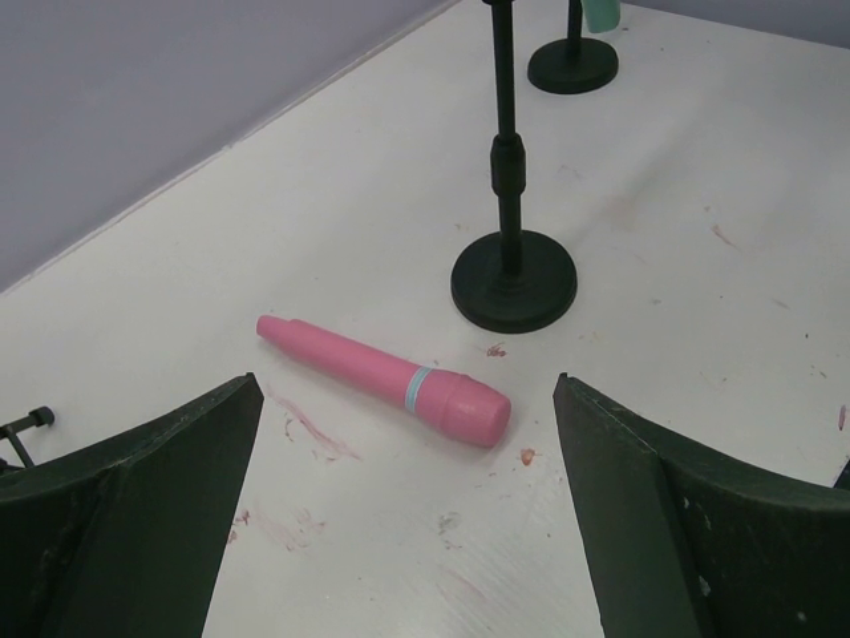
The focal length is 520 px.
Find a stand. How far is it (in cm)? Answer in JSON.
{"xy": [514, 282], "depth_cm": 44.5}
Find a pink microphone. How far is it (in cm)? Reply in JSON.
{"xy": [458, 406], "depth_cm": 35.9}
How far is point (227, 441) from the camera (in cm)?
12.6
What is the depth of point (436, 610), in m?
0.323
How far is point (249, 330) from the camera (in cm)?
48.3
